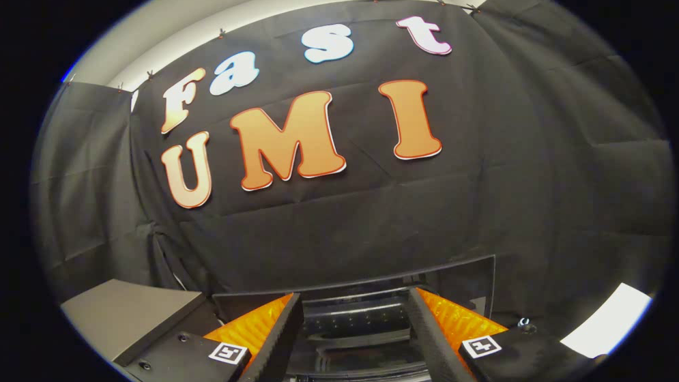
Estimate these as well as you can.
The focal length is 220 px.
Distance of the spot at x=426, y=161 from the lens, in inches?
28.4 inches
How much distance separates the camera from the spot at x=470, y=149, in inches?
27.4 inches
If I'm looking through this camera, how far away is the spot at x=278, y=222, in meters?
0.810 meters
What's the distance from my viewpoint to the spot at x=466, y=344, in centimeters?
5.6 centimeters
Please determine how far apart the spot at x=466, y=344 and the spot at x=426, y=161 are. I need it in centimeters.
73.5 centimeters
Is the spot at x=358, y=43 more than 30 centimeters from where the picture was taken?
Yes
